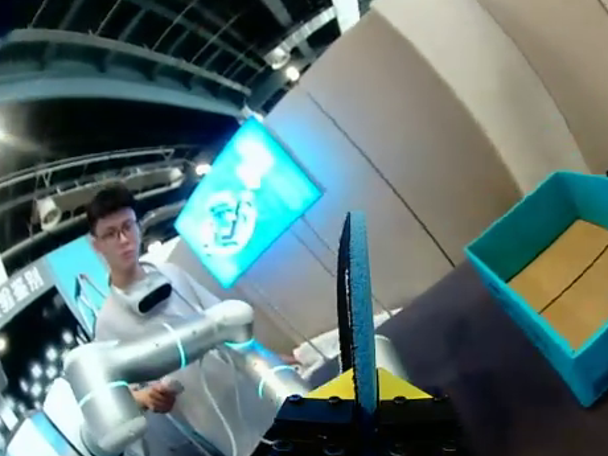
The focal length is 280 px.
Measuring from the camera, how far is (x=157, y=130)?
6370mm

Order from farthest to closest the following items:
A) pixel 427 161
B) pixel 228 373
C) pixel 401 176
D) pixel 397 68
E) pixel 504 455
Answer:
pixel 401 176 → pixel 427 161 → pixel 397 68 → pixel 228 373 → pixel 504 455

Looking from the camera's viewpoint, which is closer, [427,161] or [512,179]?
[512,179]

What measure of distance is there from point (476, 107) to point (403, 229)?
93.8 centimetres

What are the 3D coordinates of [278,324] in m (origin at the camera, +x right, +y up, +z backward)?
(-0.251, -0.839, -2.367)

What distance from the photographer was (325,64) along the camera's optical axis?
59.76 inches

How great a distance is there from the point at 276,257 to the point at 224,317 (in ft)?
5.05

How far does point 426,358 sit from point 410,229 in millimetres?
1361

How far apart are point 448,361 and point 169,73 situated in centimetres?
759.1

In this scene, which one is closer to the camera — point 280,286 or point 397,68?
point 397,68

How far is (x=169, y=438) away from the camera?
4.963 ft

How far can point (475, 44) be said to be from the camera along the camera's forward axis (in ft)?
3.78

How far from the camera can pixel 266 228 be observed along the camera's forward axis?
1725 millimetres

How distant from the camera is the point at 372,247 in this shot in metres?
1.91

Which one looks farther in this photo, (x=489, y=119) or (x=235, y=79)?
(x=235, y=79)

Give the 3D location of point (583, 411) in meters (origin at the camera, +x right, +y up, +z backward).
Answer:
(0.340, -0.226, -0.152)

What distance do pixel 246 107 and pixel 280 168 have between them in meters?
6.83

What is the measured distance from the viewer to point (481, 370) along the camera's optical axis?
1.216 feet

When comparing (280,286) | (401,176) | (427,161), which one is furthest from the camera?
(280,286)

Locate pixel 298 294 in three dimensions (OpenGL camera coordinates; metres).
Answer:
(-0.056, -0.527, -2.207)

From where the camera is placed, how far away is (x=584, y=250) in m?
0.34

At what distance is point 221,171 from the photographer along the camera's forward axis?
1.71 m

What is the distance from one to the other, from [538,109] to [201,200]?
7.480 feet
